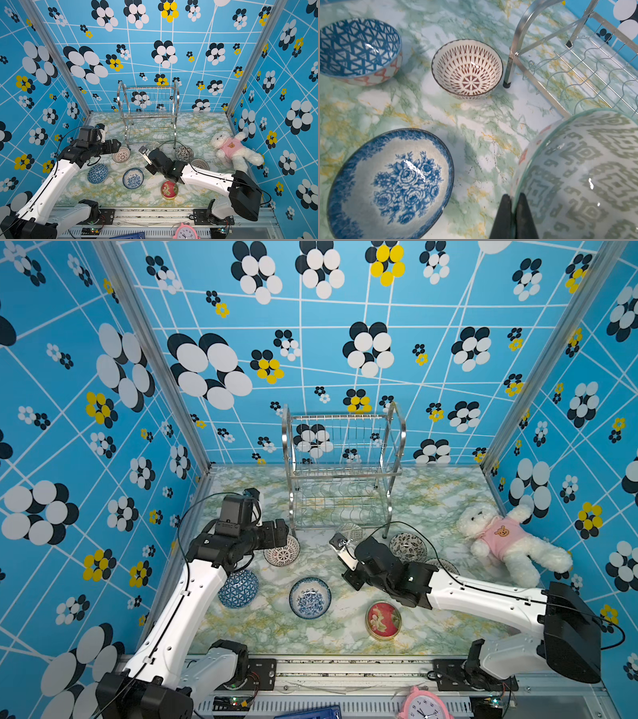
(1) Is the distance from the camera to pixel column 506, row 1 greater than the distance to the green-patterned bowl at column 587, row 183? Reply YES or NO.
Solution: YES
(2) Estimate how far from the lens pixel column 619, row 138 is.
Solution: 10.6 centimetres
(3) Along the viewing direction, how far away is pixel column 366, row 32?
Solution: 30.8 centimetres
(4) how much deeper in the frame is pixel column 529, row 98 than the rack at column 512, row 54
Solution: 6.6 centimetres
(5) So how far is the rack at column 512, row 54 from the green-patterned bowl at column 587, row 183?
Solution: 20.2 centimetres
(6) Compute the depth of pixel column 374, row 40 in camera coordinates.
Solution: 31.7 centimetres
